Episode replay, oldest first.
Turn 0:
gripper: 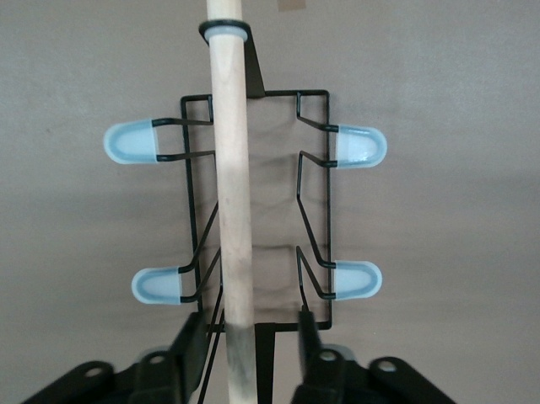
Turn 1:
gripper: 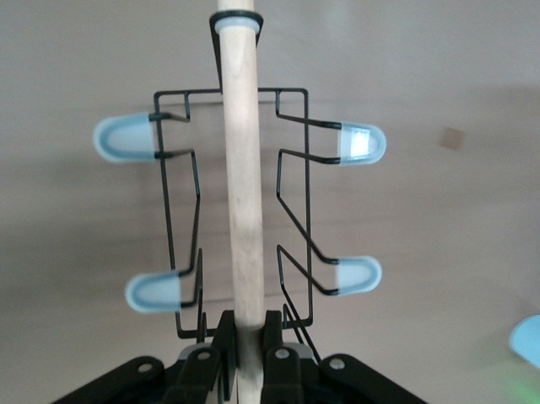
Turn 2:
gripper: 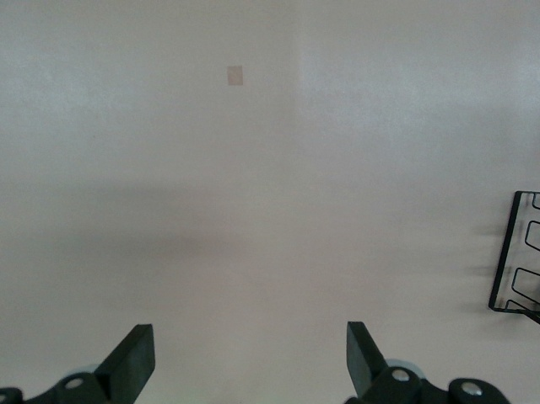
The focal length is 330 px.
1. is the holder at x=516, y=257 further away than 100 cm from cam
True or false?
False
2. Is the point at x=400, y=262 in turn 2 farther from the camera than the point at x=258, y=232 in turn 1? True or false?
True
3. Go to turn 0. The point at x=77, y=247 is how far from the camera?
Approx. 32.2 cm
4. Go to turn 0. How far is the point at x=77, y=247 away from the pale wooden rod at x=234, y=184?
Approx. 26.7 cm
